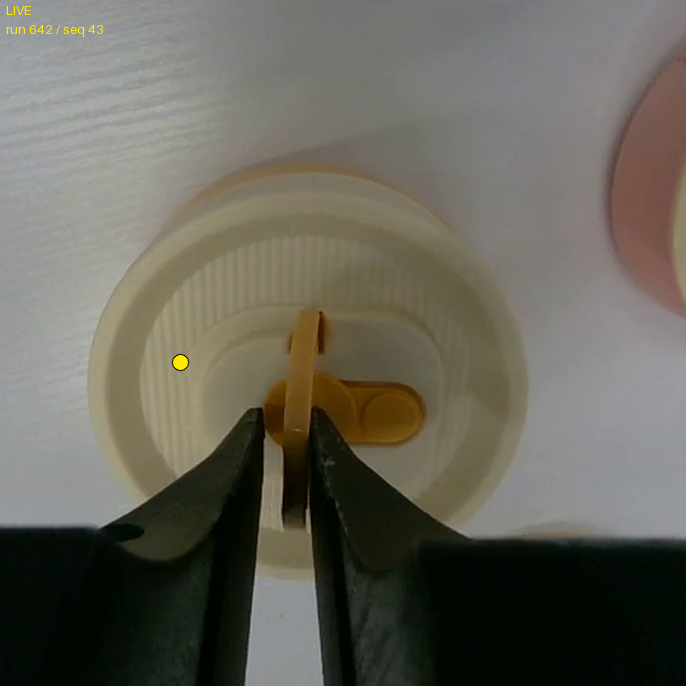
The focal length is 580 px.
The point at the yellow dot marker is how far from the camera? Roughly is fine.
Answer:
6 inches
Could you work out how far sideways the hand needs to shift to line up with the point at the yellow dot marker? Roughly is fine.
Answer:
Left: 1 inch
